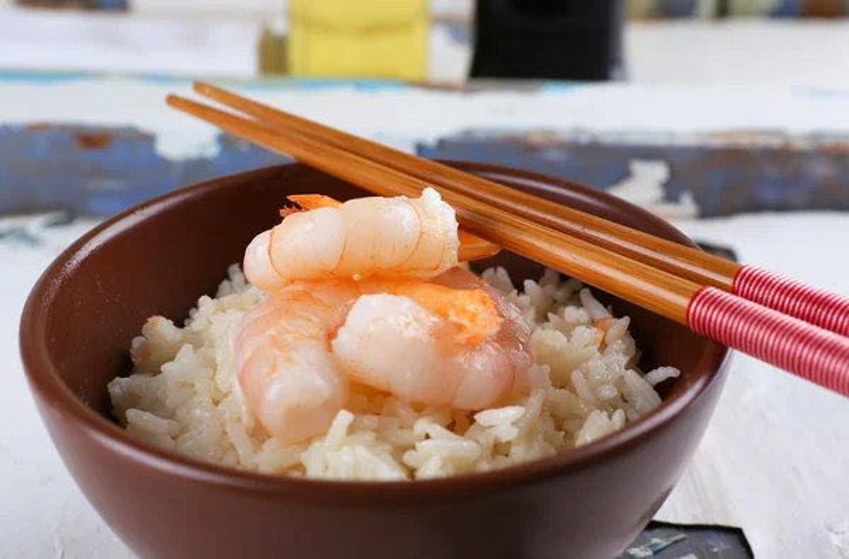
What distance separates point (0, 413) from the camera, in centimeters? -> around 34.3 centimeters
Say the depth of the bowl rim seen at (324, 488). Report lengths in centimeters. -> around 22.7 centimeters
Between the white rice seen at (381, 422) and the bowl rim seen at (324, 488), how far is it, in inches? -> around 1.4 inches
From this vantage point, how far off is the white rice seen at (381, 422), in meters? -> around 0.263 meters
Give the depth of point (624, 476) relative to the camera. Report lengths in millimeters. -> around 241 millimeters
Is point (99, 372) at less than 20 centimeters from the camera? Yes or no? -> no
